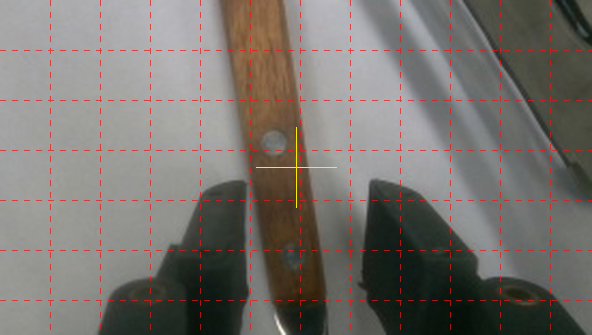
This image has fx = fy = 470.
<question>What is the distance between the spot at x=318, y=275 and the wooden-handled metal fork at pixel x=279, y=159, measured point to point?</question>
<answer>approximately 2.4cm</answer>
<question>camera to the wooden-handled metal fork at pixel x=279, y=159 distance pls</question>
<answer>approximately 9.4cm</answer>
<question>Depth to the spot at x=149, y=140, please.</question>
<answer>approximately 12.1cm</answer>
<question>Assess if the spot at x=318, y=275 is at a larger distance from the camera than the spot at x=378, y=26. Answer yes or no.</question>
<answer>no</answer>
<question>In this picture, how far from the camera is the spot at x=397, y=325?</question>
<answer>approximately 8.0cm</answer>
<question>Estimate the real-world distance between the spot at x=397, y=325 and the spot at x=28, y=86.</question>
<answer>approximately 11.0cm</answer>
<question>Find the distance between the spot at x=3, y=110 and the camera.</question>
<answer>approximately 12.0cm</answer>
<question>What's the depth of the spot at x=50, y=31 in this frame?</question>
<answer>approximately 12.3cm</answer>
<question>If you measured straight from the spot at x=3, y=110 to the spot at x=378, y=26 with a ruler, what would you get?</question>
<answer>approximately 10.3cm</answer>
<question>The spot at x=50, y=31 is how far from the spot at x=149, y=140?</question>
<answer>approximately 4.1cm</answer>
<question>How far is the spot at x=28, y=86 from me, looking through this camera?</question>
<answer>approximately 12.1cm</answer>
